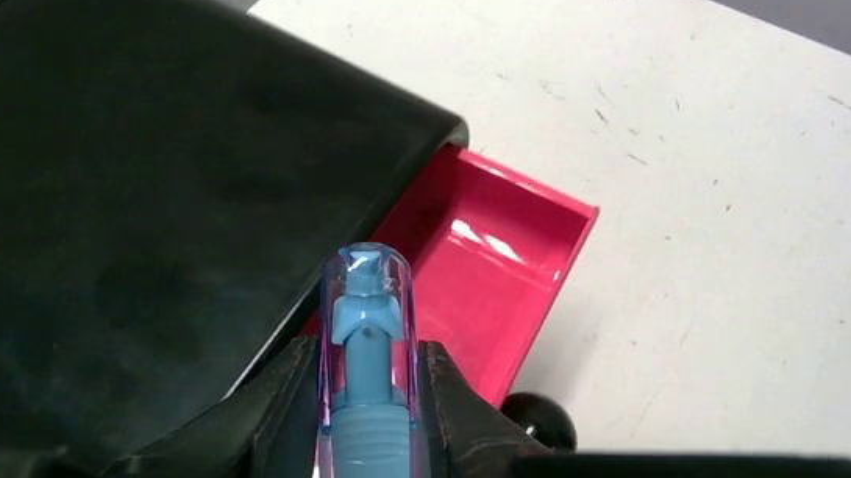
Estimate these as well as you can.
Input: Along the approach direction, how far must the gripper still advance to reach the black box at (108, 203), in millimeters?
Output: approximately 66mm
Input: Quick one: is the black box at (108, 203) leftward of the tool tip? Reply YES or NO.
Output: YES
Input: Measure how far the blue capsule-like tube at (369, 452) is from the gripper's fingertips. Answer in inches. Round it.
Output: approximately 1in
